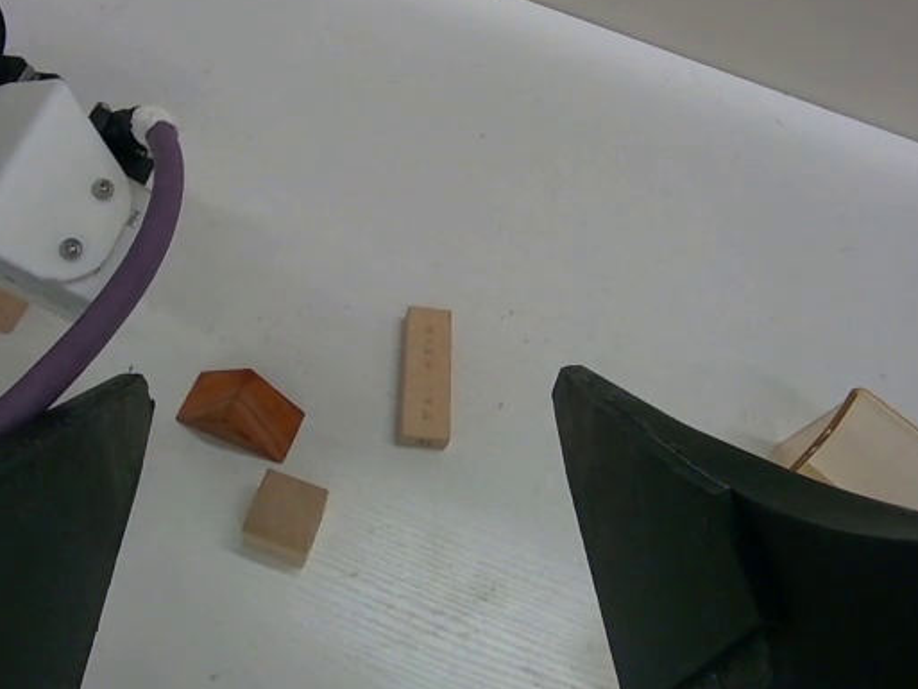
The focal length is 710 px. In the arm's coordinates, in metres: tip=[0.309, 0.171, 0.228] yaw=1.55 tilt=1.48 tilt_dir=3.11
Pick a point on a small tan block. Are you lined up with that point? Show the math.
Small tan block: pixel (283, 521)
Spot straight below the gripper: (319, 596)
Offset right in the picture ~ -0.018 m
Offset up in the picture ~ 0.025 m
Picture right, in the arm's axes = (cos(yaw), sin(yaw)) = (cos(1.55), sin(1.55)) = (0.021, 1.000)
Picture up, in the arm's axes = (-sin(yaw), cos(yaw)) = (-1.000, 0.021)
Move = offset right * picture right + offset up * picture up = -0.018 * (0.021, 1.000) + 0.025 * (-1.000, 0.021) = (-0.025, -0.017) m
Goal = tip + move = (0.309, 0.171) + (-0.025, -0.017) = (0.284, 0.154) m
Length of the move = sqrt((-0.025)**2 + (-0.017)**2) = 0.030 m
Lined up (within 0.02 m)? 0.030 >= 0.02, so no
